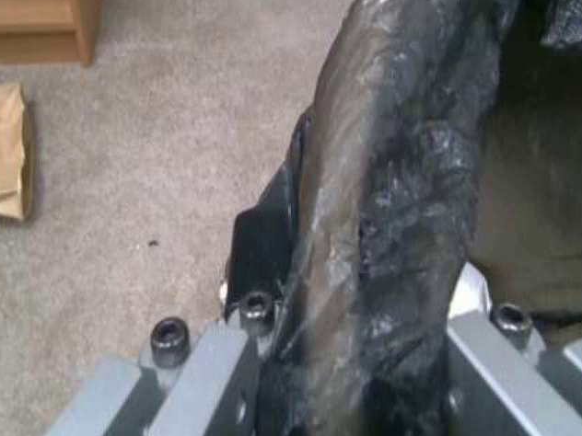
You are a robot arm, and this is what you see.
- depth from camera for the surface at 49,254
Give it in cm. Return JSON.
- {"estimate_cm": 63.3}
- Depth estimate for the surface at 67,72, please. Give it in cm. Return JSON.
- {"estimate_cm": 84.0}
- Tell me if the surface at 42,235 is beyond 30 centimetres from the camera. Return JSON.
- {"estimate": true}
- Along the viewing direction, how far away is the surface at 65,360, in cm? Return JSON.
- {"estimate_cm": 56.1}
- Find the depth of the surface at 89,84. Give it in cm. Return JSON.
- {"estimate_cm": 83.1}
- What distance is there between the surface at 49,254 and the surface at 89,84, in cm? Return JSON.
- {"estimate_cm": 30.2}
